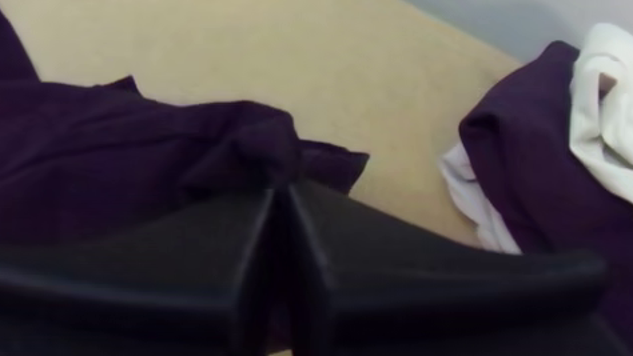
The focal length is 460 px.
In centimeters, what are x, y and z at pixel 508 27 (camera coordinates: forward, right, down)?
(47.9, 22.5, -16.4)

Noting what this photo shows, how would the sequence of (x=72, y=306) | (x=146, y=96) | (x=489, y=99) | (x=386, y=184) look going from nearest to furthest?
(x=72, y=306) < (x=489, y=99) < (x=146, y=96) < (x=386, y=184)

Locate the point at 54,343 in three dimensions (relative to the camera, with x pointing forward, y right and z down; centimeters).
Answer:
(3.9, -2.5, 1.8)

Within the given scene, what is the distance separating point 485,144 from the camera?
0.727ft

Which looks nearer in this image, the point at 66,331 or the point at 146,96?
the point at 66,331

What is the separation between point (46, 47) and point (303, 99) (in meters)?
0.17

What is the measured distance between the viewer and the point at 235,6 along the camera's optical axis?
30.4 cm

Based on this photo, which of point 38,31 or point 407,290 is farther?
point 38,31

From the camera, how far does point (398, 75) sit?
32.2 centimetres

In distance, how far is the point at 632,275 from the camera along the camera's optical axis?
0.685 ft

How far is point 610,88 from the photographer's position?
190 mm

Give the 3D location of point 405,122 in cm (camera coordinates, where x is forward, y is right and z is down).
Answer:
(30.5, 6.0, -3.6)

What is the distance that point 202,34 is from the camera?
28.3 cm

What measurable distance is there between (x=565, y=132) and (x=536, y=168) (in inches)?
0.97

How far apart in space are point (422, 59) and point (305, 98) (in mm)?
109

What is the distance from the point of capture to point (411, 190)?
283mm

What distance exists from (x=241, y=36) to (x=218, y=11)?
0.03 meters

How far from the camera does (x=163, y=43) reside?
27.2 centimetres

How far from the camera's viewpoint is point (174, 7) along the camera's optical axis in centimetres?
28.6

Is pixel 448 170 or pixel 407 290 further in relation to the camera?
pixel 448 170

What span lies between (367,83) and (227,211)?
25.0 centimetres

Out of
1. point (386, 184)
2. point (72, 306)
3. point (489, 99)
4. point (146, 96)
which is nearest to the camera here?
point (72, 306)

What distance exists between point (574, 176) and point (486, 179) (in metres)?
0.05
